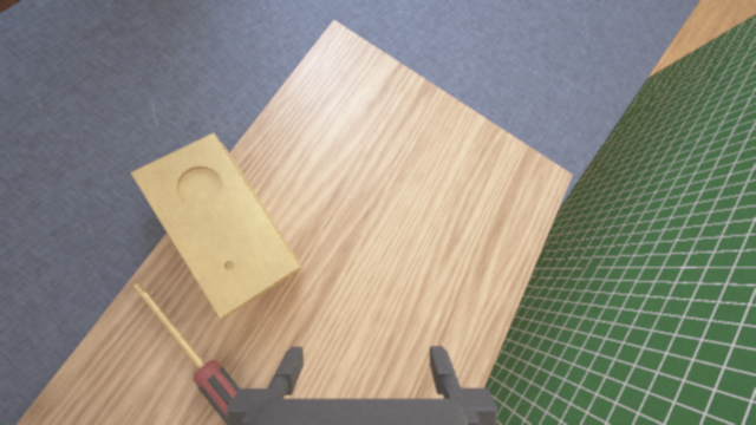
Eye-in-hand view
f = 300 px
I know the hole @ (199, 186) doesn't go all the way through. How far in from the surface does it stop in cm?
0.4
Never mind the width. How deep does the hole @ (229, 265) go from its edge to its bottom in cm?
0.4
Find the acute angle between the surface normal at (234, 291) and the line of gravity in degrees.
0
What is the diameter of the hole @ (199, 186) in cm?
3.2
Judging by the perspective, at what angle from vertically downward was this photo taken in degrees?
15
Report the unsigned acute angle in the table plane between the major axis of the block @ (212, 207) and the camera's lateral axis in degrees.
56
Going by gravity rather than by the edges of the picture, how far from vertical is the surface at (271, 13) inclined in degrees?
90
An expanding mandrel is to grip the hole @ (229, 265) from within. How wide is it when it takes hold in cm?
0.7
